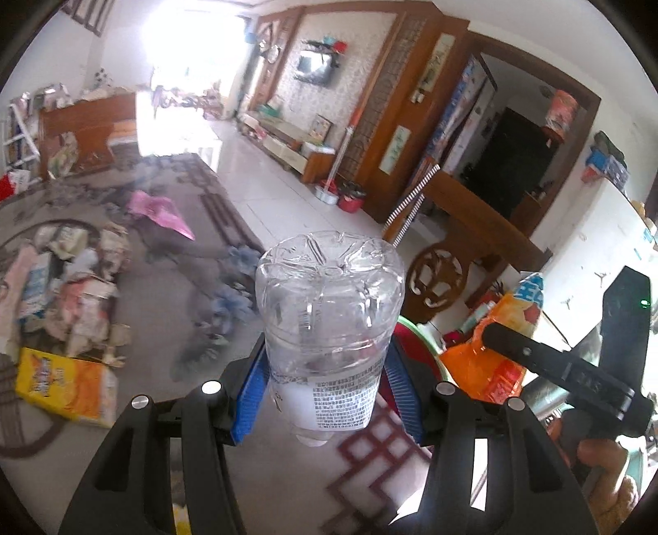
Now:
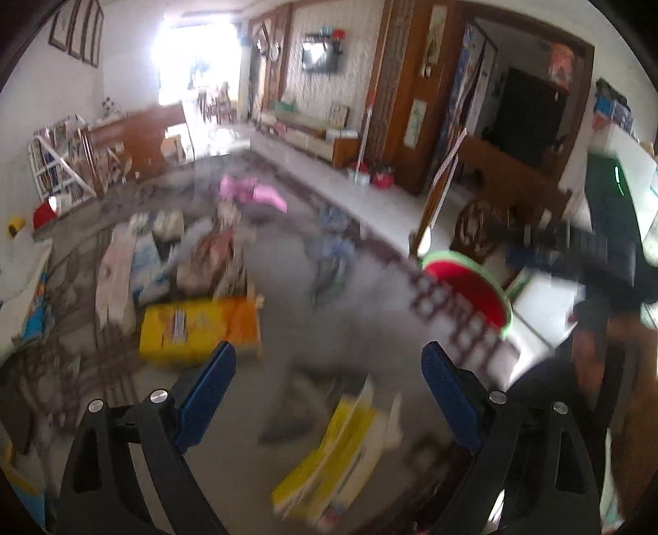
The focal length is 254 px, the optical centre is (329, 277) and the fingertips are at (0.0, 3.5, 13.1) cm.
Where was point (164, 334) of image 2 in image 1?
[33, 378]
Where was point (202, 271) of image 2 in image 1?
[59, 321]
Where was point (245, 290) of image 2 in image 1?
[104, 349]
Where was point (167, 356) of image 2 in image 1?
[35, 401]
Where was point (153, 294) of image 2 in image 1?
[36, 325]
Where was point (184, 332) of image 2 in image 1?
[47, 382]
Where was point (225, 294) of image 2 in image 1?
[81, 351]
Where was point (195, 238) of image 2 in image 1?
[73, 272]
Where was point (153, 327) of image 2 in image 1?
[26, 367]
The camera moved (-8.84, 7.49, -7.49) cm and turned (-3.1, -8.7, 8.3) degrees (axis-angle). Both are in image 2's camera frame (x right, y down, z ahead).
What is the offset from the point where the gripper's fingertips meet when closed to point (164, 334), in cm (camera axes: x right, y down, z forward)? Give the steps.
Match in image 1: (33, 378)
Lens distortion: too large to triangulate
Depth ≈ 21.6 cm
Right of the camera ≈ -17.0 cm
Down from the camera ≈ 5.8 cm
From the fingertips = (right, down, depth) − fingertips = (-17.0, 5.8, 21.6) − (0.0, 3.5, 13.1) = (-17.0, 2.3, 8.5) cm
Between the fingers? no
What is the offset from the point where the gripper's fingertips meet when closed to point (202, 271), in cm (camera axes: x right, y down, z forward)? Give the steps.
Match in image 1: (59, 321)
Lens distortion: too large to triangulate
Depth ≈ 24.2 cm
Right of the camera ≈ -13.2 cm
Down from the camera ≈ -0.7 cm
From the fingertips = (right, down, depth) − fingertips = (-13.2, -0.7, 24.2) − (0.0, 3.5, 13.1) = (-13.2, -4.2, 11.1) cm
Between the fingers? no
